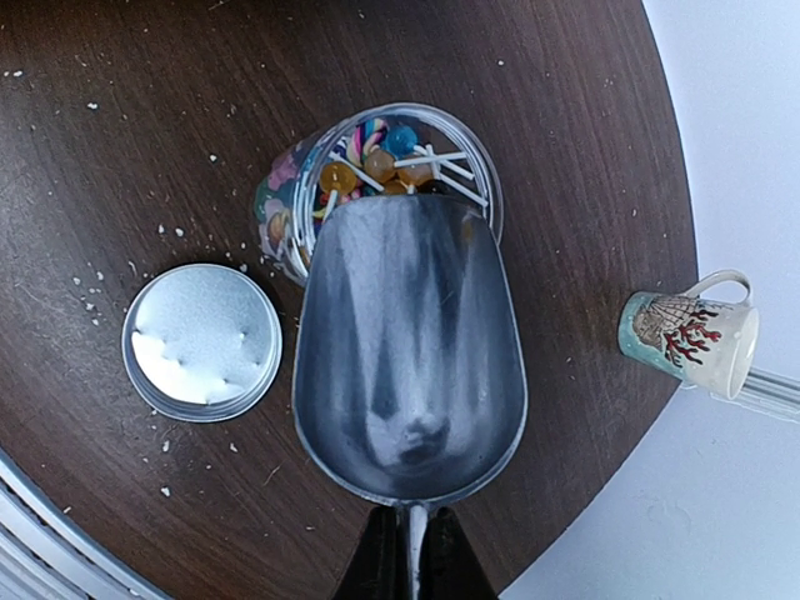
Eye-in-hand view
Prompt: Does nudging the patterned mug toward the right edge of the picture mean closing in on the jar sideways?
Response: no

Prompt: For which would a laser rangefinder at the camera measure a longer light flight time: the patterned mug or the jar?
Response: the patterned mug

Prompt: If the only one of the lid and the patterned mug left unmoved is the one nearest the lens, is the lid left unmoved?
Response: yes

Prompt: If the picture were flipped upside down, would the patterned mug be above the jar?
Response: yes

Prompt: With left and right reversed by mistake, which of the lid or the patterned mug would be picked as 'the one on the right'?
Response: the lid

Prompt: If the robot grabbed the lid when it meant to grab the jar, did it err to the left or right?
Response: left

